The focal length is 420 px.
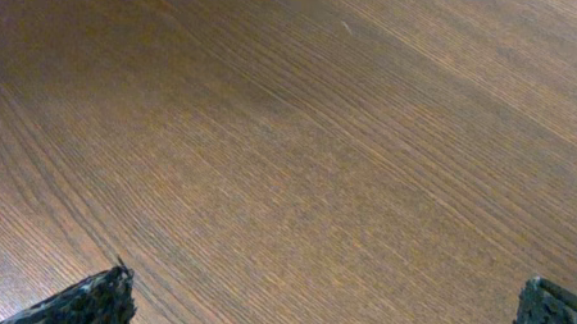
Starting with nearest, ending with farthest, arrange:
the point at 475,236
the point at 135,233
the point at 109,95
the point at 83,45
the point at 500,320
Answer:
the point at 500,320, the point at 475,236, the point at 135,233, the point at 109,95, the point at 83,45

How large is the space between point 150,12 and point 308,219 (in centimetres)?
23.4

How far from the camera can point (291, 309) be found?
266 millimetres

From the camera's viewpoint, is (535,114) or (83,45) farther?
(83,45)

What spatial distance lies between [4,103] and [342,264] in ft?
0.951

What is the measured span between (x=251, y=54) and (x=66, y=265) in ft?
0.667

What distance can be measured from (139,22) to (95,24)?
0.121 ft

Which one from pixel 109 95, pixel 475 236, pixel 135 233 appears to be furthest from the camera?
pixel 109 95

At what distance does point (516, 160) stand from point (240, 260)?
0.210 metres

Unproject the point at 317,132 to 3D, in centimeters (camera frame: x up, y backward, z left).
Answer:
(2.2, -31.5, -2.2)

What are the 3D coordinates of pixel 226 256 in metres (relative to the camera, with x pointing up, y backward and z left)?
(-0.063, -0.283, 0.040)

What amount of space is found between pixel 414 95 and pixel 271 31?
134mm

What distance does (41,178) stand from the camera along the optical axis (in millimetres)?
317

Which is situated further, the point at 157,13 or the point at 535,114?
the point at 157,13

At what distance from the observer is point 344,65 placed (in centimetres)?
33.7

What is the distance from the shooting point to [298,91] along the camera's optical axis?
33.0 cm

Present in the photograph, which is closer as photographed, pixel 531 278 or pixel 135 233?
pixel 531 278

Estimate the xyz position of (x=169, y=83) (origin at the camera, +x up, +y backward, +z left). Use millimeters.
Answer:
(63, -343, 94)

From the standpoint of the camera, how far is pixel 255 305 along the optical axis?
10.60 inches

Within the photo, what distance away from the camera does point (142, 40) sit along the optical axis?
36.2 cm

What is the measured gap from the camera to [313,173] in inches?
11.87

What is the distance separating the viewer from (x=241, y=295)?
0.894 feet

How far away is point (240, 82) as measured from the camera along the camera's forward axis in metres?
0.338
